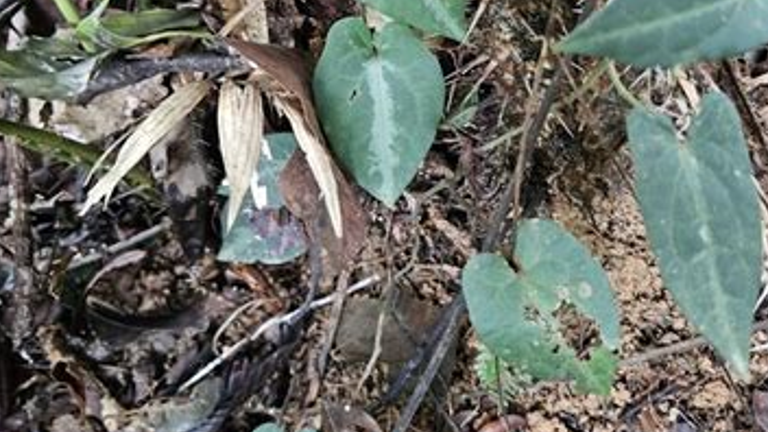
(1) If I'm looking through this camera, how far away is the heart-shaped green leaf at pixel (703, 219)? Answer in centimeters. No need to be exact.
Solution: I'd say 54 centimeters.
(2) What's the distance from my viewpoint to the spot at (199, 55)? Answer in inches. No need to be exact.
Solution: Close to 28 inches.
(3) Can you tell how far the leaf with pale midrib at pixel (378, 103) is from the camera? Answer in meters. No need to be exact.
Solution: Its depth is about 0.67 meters.
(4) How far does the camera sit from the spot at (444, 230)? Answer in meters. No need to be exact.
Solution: 0.79 meters or so.
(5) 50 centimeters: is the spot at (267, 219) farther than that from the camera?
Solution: Yes
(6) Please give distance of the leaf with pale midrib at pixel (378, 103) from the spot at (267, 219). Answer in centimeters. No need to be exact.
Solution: approx 14 centimeters
